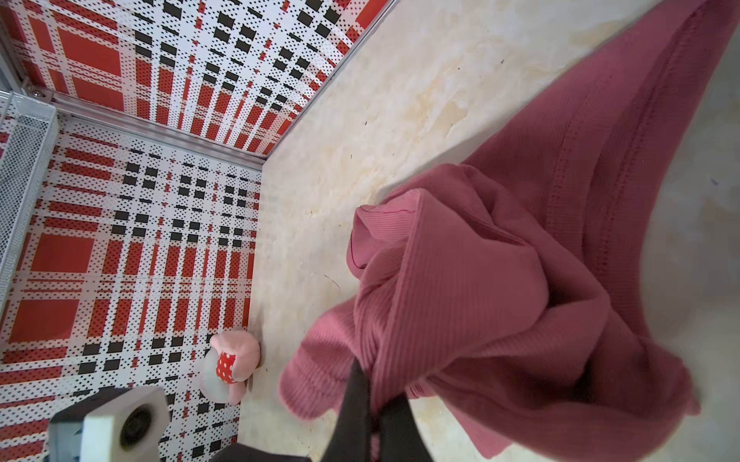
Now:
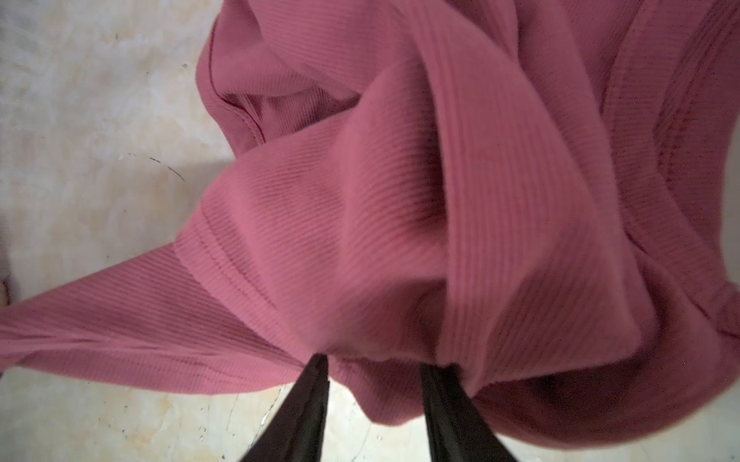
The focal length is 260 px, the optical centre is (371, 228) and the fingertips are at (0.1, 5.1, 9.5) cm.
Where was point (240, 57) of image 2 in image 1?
[364, 246]
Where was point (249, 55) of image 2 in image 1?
[367, 244]
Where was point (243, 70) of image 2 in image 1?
[366, 251]
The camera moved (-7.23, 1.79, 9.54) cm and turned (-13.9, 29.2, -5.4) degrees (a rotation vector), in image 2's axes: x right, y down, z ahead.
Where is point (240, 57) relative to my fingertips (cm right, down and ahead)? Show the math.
In image 1: (364, 246)
Lens distortion: small, but non-square pixels can throw off triangulation
Depth by eye ≈ 13.2 cm
Right of the camera ≈ -6.7 cm
Down from the camera ≈ -8.1 cm
Offset = (right, down, depth) - fingertips = (-6.7, -8.1, 13.2) - (0.1, 5.1, 9.5) = (-6.8, -13.2, 3.7) cm
Between the fingers? no
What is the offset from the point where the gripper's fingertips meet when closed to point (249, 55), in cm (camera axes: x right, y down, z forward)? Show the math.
In image 1: (367, 244)
Lens distortion: small, but non-square pixels can throw off triangulation
Depth by eye ≈ 12.9 cm
Right of the camera ≈ -6.1 cm
Down from the camera ≈ -8.0 cm
Offset = (right, down, depth) - fingertips = (-6.1, -8.0, 12.9) - (0.1, 5.1, 9.5) = (-6.2, -13.1, 3.4) cm
Between the fingers? no
